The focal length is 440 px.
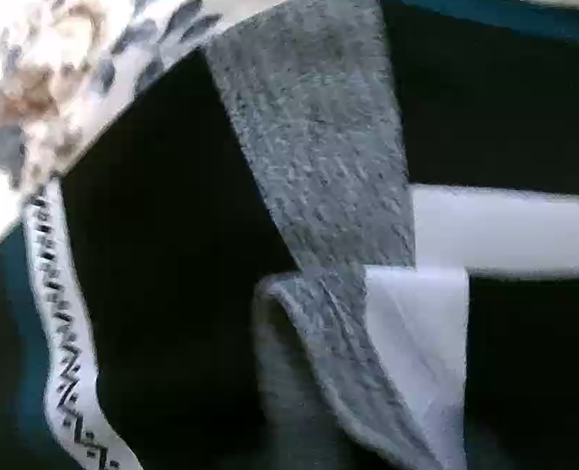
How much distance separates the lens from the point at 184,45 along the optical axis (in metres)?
0.18

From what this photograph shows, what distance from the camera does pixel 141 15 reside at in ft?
0.65

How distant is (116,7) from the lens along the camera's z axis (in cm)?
20.6

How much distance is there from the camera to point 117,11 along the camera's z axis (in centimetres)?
20.4

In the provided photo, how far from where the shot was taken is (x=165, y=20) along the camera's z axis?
0.19 meters

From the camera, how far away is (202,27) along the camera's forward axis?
0.18 metres

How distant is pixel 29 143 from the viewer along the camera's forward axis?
0.19 metres

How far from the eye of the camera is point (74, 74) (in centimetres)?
19.9
